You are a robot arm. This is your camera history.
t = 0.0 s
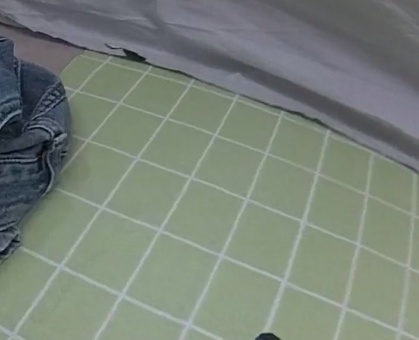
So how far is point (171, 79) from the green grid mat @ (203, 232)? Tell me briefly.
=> ~147 mm
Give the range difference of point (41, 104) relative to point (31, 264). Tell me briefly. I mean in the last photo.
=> Around 37 mm deeper.
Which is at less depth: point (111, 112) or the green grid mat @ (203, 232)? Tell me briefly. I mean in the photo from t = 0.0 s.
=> Going with the green grid mat @ (203, 232).
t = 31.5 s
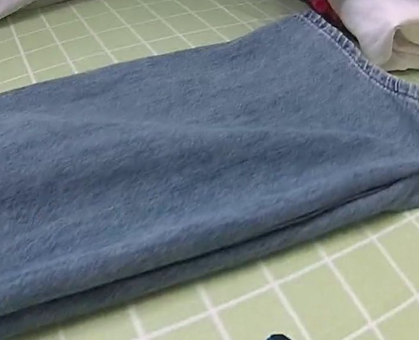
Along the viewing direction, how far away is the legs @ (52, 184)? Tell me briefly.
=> Maybe 244 mm.
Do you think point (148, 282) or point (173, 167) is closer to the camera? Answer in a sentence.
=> The closer one is point (148, 282).
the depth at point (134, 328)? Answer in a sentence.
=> It's 205 mm away.
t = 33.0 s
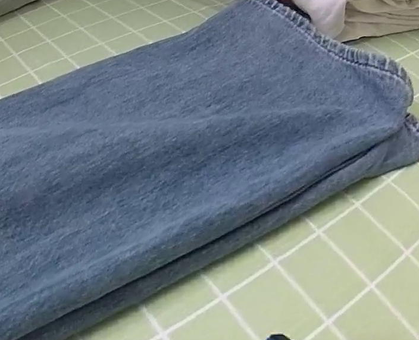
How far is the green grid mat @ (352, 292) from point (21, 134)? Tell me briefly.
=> 226 mm
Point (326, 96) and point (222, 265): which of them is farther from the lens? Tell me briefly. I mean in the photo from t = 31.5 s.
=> Point (326, 96).
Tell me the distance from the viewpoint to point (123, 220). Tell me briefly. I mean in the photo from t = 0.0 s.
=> Depth: 249 mm.
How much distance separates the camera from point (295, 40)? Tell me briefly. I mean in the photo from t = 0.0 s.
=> 331 mm from the camera.
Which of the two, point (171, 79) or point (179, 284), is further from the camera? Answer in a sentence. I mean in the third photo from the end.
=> It would be point (171, 79).
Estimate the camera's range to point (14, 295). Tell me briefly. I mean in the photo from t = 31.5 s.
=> Estimated at 179 mm.
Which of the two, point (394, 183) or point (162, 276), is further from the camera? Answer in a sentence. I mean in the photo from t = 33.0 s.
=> My answer is point (394, 183).
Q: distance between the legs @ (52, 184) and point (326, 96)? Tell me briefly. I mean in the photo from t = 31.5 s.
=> Roughly 218 mm.
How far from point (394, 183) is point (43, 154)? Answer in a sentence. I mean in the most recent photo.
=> I get 234 mm.
